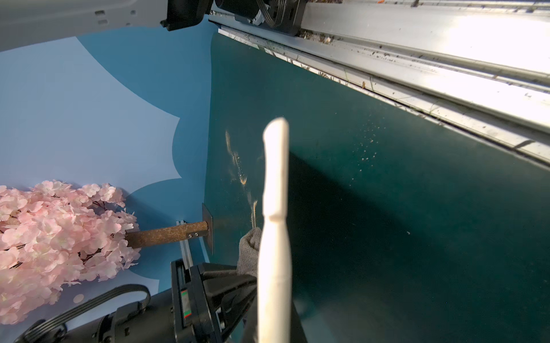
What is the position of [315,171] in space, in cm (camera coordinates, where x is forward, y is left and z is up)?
(22.5, -5.2, 1.2)

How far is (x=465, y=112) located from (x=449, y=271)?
0.095m

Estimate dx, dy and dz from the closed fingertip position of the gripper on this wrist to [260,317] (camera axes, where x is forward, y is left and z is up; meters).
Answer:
(-0.024, 0.004, 0.004)

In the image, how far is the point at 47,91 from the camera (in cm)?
42.6

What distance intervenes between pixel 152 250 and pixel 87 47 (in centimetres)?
59.5

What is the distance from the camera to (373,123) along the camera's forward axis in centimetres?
16.2

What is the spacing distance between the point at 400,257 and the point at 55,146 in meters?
0.739

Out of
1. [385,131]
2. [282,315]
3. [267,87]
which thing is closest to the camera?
[282,315]

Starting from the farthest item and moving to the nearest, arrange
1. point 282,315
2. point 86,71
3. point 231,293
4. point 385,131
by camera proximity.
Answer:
point 86,71 → point 231,293 → point 385,131 → point 282,315

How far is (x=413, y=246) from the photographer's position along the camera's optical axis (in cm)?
14.4

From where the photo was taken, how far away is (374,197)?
0.167m

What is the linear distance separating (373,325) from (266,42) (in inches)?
13.97

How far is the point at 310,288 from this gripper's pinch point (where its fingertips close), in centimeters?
18.0

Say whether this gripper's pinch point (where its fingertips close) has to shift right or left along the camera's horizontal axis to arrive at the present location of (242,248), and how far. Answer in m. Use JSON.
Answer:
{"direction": "left", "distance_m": 0.036}

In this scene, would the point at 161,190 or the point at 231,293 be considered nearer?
the point at 231,293

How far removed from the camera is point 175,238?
1.996 feet

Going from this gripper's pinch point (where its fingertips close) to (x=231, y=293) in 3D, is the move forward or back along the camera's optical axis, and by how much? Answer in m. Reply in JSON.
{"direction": "forward", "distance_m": 0.084}

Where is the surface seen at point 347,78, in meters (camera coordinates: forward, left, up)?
(0.180, -0.070, 0.091)

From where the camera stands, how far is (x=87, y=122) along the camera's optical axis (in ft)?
1.586

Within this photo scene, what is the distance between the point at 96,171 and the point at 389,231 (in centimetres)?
71.3

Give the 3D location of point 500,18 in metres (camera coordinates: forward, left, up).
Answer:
(0.101, -0.120, 0.081)

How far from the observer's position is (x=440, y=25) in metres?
0.121

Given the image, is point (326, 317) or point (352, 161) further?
point (326, 317)

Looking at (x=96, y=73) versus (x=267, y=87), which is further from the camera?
(x=96, y=73)

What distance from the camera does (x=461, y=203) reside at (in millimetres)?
119

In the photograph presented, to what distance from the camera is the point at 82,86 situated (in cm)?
44.6

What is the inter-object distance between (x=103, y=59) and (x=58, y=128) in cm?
19.7
